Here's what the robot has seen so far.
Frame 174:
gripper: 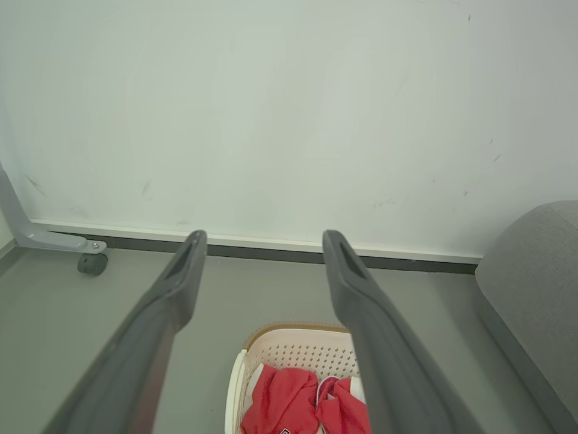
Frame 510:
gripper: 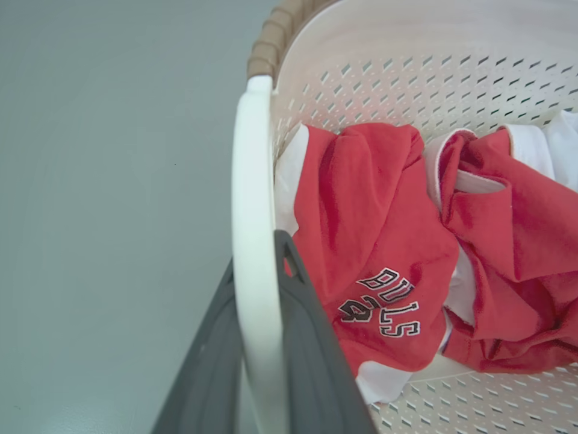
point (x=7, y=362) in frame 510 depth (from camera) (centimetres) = 18.4
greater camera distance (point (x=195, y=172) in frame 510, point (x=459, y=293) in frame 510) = point (x=195, y=172) in frame 510
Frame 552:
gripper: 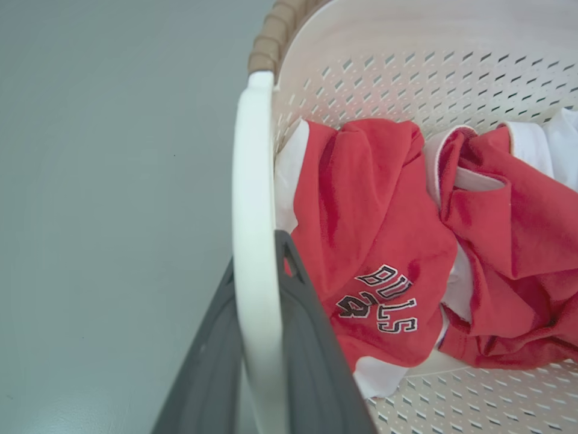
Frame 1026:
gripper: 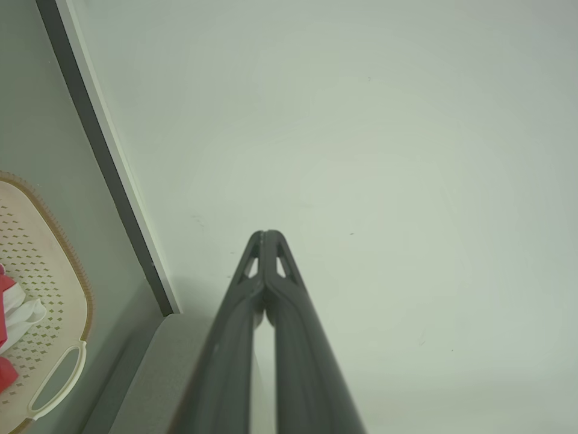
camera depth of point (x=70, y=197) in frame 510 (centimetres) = 21.4
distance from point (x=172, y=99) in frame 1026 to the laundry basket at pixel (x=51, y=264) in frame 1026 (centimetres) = 37.8
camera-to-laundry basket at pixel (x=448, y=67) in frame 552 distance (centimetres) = 19.0
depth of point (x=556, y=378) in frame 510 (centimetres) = 19.8
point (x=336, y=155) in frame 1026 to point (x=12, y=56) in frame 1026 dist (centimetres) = 61.9
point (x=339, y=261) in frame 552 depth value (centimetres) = 15.4
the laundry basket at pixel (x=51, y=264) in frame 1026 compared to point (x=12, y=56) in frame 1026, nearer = laundry basket at pixel (x=51, y=264) in frame 1026
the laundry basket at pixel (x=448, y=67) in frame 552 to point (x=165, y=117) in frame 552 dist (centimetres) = 20.7
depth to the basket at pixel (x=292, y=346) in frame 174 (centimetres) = 49.3
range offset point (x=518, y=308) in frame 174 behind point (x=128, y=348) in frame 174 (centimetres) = 52.0
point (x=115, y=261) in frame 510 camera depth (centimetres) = 21.3
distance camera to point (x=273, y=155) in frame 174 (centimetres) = 64.6
